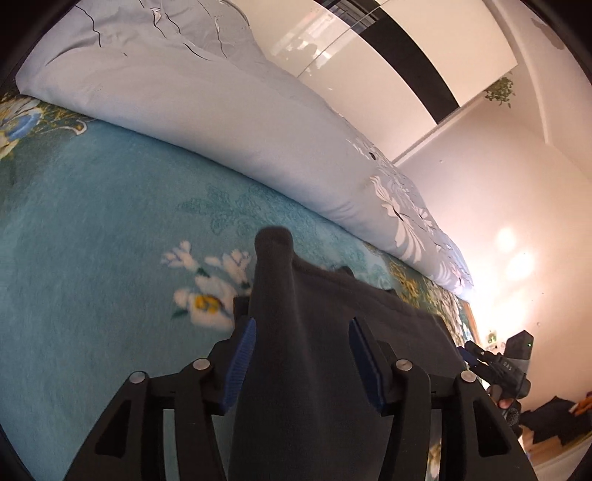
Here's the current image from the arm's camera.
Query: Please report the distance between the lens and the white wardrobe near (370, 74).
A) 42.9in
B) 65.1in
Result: A)
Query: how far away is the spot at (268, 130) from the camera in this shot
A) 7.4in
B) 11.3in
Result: B)
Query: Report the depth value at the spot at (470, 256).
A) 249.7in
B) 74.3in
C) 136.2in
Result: B)
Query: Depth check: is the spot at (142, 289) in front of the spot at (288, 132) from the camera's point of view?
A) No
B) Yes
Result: B)
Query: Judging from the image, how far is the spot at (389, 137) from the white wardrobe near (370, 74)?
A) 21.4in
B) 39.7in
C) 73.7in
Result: A)
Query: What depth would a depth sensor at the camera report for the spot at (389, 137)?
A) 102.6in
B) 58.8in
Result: B)
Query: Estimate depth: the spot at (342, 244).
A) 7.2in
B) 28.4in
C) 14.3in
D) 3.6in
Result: C)
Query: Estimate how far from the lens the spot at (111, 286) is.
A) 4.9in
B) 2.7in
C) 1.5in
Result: A)
